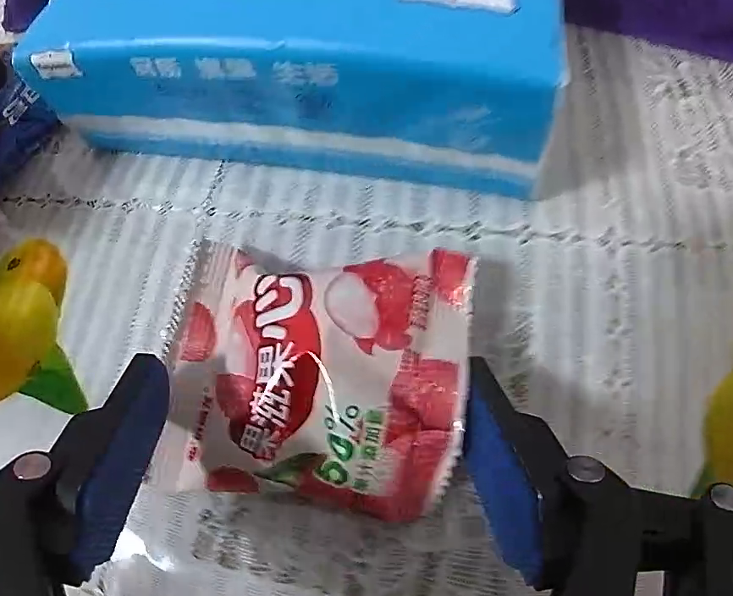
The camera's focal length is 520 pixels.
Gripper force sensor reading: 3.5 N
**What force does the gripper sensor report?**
The gripper sensor reports a force of 3.5 N.

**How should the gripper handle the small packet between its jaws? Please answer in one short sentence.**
It should close gently so that the packet and its contents are not crushed.

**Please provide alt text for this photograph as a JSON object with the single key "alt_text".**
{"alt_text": "A small pink and red snack packet lies between two gripper jaws on a patterned tablecloth, with a blue box behind it."}

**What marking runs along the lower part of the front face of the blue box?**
A white horizontal stripe.

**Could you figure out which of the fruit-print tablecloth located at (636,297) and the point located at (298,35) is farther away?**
the fruit-print tablecloth

